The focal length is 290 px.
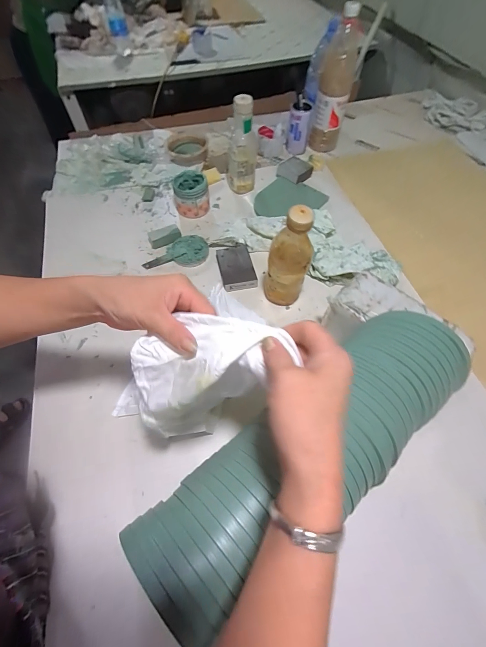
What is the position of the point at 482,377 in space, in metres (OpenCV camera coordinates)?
(0.427, 0.096, 0.515)

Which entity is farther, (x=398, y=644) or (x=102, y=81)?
(x=102, y=81)

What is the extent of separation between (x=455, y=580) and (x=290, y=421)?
0.421 metres

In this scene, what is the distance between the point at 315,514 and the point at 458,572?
1.312 ft

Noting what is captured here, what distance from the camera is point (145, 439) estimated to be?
1.527 feet

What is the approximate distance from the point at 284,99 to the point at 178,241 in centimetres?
69.5

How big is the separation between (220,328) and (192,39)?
1.572 meters

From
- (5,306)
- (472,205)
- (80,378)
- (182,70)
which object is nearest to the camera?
(5,306)

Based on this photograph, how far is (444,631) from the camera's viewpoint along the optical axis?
35.6 centimetres

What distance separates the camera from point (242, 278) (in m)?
0.588

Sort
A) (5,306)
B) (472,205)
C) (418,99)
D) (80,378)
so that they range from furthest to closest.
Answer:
(418,99)
(472,205)
(80,378)
(5,306)

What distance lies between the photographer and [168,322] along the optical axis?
27.9 cm

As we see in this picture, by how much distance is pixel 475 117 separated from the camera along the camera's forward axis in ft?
3.114

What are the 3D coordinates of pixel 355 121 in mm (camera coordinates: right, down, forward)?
(396, -709, 1013)

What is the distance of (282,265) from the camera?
479 millimetres

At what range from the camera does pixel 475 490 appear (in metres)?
0.436

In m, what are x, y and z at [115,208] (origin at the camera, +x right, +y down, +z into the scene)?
(-0.322, -0.291, 0.731)

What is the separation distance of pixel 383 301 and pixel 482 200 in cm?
48.7

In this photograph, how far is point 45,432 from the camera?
0.467 metres

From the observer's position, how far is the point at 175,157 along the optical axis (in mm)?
847

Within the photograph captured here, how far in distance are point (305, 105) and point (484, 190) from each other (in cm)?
51.4

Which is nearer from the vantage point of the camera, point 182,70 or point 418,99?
point 418,99

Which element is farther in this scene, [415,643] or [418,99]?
[418,99]
